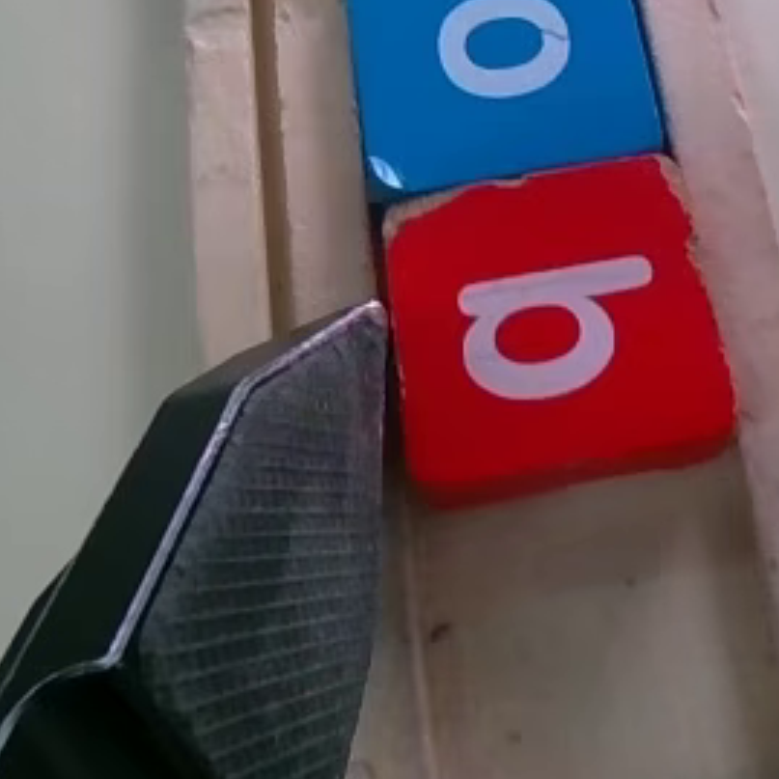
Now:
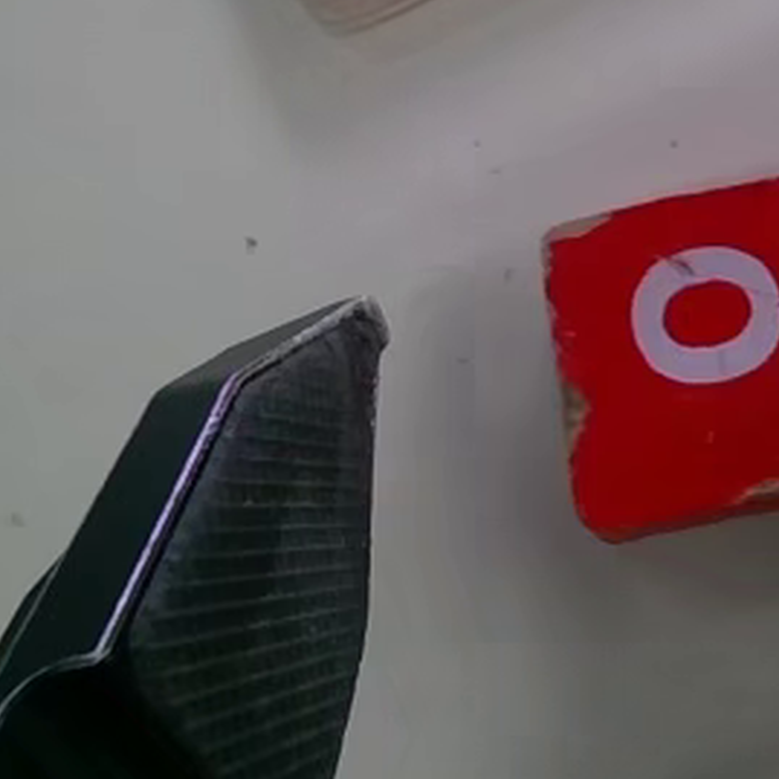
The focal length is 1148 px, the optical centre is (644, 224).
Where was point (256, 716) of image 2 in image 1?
on the gripper
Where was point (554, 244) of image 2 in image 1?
moved
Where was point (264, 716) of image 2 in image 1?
on the gripper
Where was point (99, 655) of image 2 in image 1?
on the gripper
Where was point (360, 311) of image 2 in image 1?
on the gripper
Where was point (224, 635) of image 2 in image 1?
on the gripper
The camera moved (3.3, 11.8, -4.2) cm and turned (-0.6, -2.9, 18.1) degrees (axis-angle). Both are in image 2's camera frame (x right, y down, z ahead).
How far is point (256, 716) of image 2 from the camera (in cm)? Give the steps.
In image 1: it moves with the camera, so can't triangulate
Depth: about 7.1 cm
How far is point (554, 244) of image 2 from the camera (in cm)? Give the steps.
In image 1: it moved, so can't triangulate
Depth: about 11.2 cm
